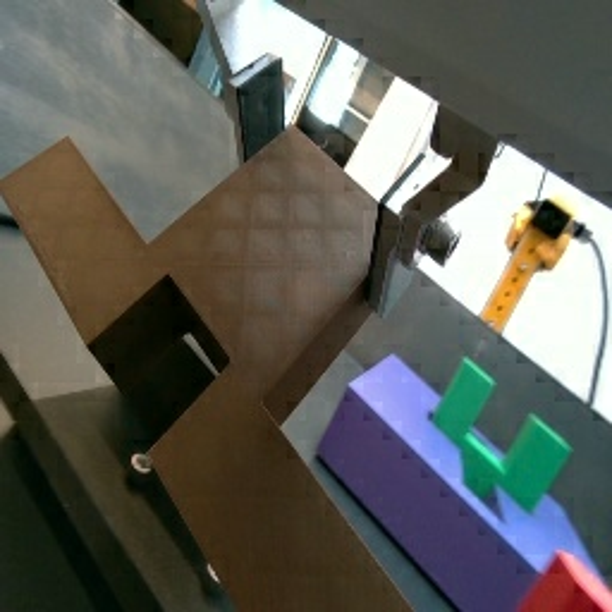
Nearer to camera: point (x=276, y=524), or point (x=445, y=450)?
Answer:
point (x=276, y=524)
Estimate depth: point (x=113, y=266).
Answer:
128 millimetres
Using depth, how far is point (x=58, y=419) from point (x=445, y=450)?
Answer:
281 millimetres
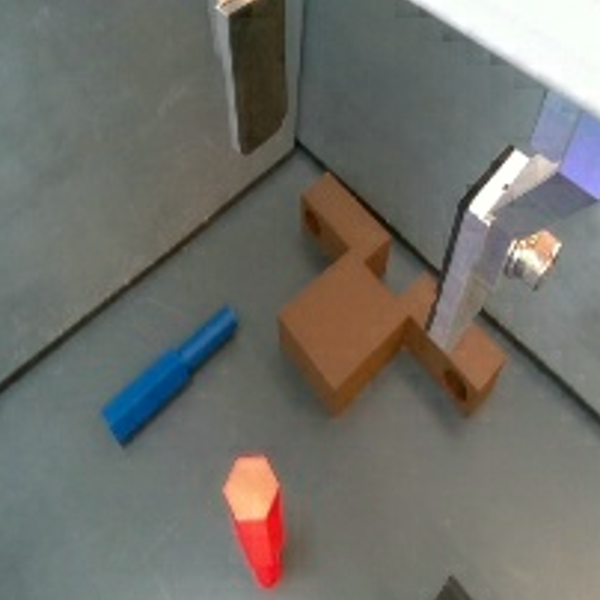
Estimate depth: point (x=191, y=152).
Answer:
388 millimetres
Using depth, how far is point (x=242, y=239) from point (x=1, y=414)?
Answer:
198 millimetres
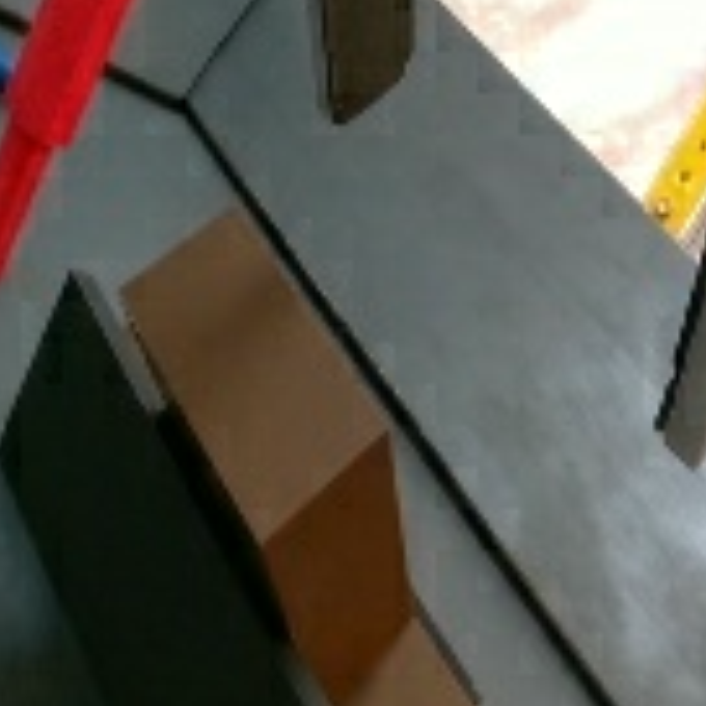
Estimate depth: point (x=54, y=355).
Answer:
231 millimetres
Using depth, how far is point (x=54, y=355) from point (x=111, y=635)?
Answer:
60 millimetres
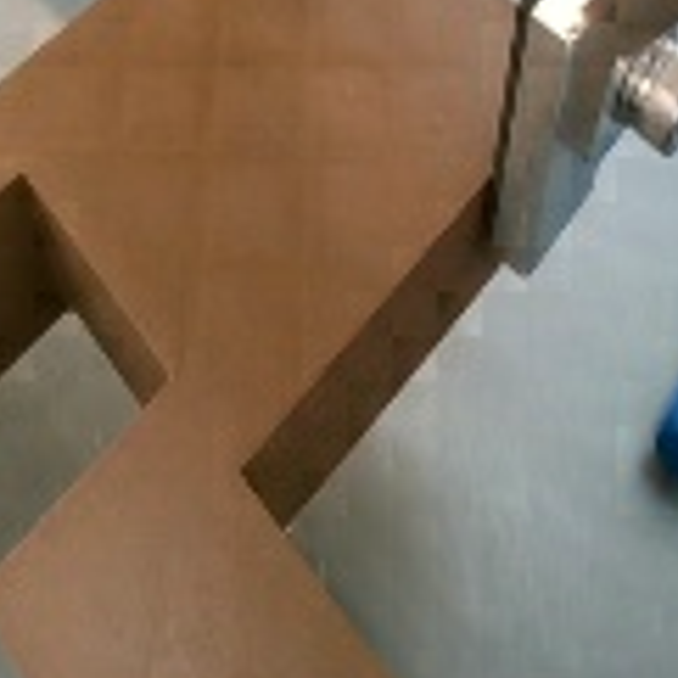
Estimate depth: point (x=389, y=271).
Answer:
124 millimetres
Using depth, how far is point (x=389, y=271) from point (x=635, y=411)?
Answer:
114 millimetres
